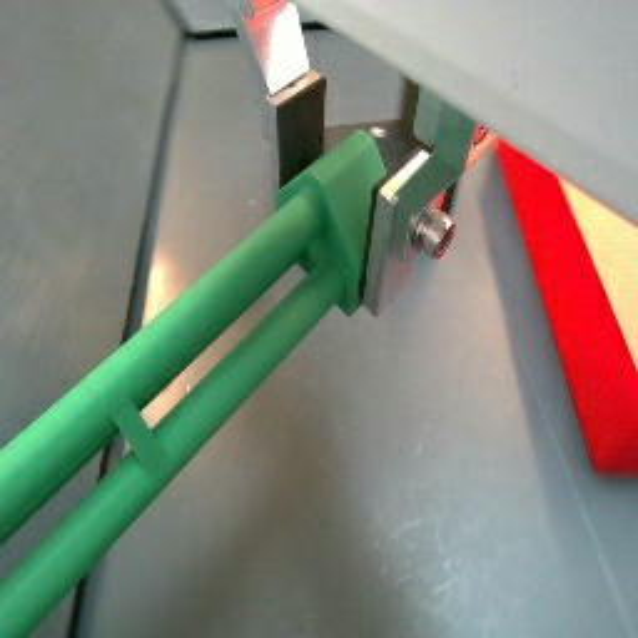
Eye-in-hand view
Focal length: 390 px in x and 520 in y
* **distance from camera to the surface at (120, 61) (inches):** 14.0
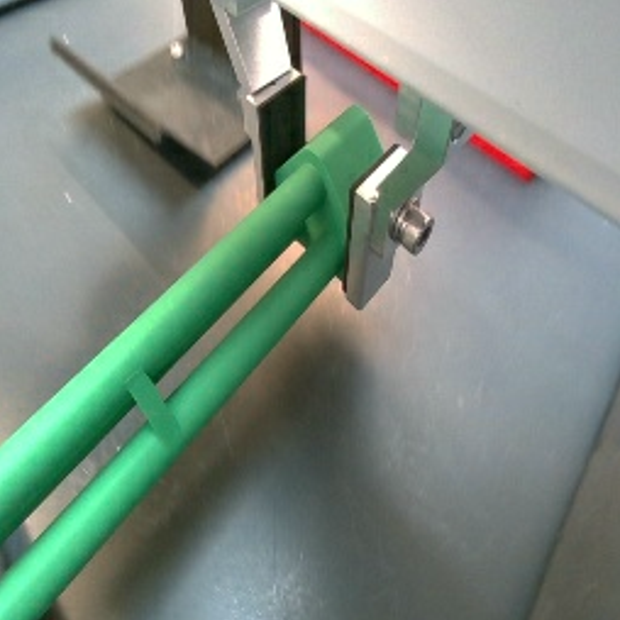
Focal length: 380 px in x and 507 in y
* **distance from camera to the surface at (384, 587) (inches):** 4.9
